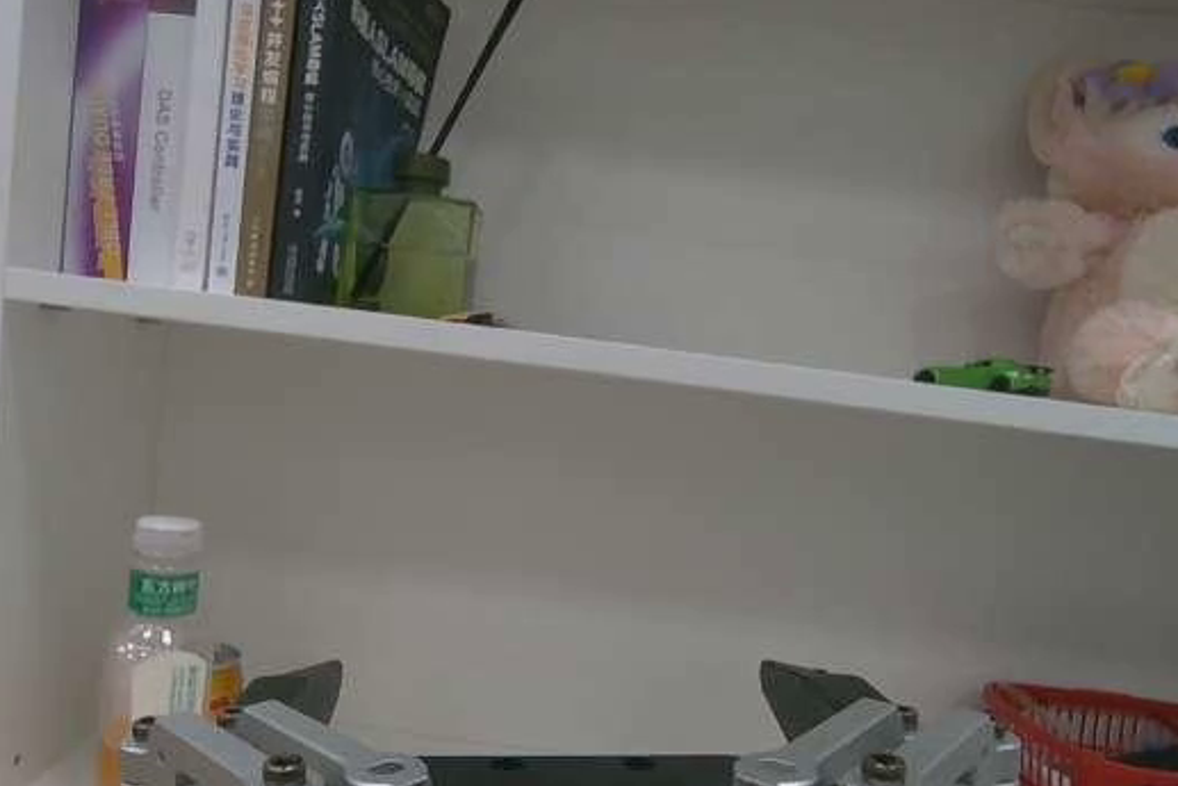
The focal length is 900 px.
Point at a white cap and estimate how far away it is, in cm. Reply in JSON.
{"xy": [162, 538], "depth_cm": 54.6}
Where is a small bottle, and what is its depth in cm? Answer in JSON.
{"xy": [408, 254], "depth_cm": 62.0}
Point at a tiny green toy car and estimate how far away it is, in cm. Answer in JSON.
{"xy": [996, 374], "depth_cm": 56.2}
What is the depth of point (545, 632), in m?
0.776
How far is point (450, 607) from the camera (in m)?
0.775
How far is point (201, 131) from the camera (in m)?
0.554
